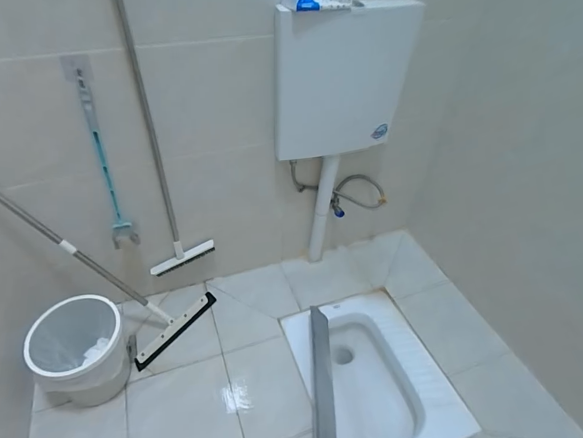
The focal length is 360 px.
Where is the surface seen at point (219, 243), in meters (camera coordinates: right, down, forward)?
(-0.250, 0.084, 1.246)

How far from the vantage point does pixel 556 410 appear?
1065mm

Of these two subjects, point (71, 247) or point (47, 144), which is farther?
point (71, 247)

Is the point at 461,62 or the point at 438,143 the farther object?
the point at 438,143

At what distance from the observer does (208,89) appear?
85.4 cm

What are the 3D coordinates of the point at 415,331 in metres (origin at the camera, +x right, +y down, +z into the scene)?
(0.407, 0.370, 1.227)

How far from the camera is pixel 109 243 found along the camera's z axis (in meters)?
1.07

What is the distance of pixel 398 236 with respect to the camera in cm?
140.7

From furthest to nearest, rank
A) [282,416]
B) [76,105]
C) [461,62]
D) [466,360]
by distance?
[466,360] > [282,416] > [461,62] > [76,105]

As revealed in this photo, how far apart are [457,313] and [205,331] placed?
2.805ft

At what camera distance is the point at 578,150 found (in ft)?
3.21

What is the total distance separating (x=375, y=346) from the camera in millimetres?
1237

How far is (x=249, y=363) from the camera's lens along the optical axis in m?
1.16

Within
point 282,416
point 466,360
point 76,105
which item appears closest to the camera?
point 76,105

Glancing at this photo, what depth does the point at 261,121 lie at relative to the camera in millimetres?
947

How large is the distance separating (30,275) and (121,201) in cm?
33.3

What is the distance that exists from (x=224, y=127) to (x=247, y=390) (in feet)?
2.55

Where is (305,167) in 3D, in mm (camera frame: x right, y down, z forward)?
(41, -159, 1122)

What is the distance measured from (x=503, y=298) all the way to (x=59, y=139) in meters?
1.37

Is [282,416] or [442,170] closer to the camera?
[282,416]

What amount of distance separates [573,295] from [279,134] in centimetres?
96.4

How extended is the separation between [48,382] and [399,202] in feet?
3.84

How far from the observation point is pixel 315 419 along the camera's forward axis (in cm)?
103.1
